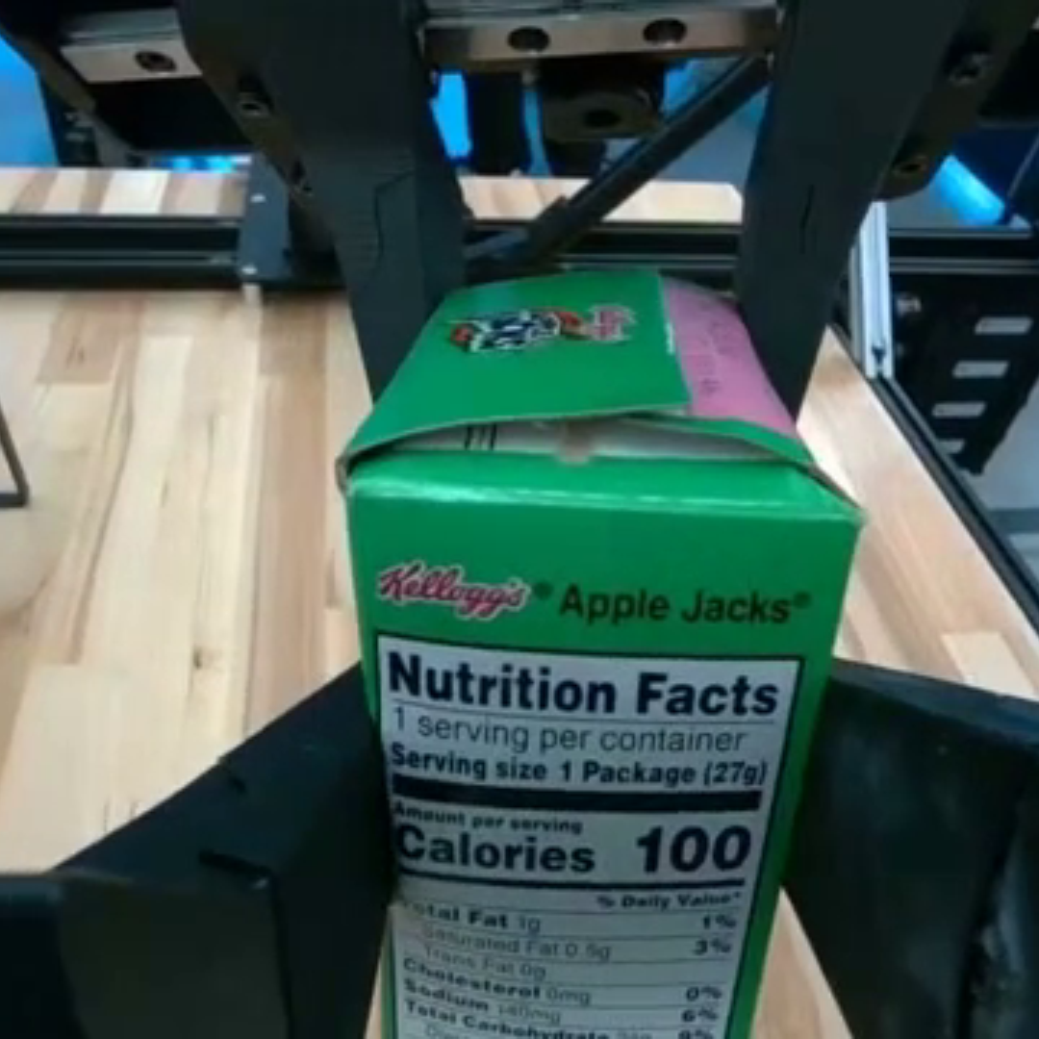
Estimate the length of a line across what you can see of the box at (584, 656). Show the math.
True span ~ 4.0 cm
Endpoints: (365, 656), (829, 656)
Span in pixels = 829 - 365 = 464 px
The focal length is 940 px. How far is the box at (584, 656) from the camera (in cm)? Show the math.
Distance from the camera = focal length * true span / span in pixels = 940 * 4.0 / 464 = 8.1 cm
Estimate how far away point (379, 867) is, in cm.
8.6
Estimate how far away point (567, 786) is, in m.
0.084
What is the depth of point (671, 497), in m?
0.074
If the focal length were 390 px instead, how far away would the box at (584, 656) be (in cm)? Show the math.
Distance from the camera = focal length * true span / span in pixels = 390 * 4.0 / 464 = 3.4 cm
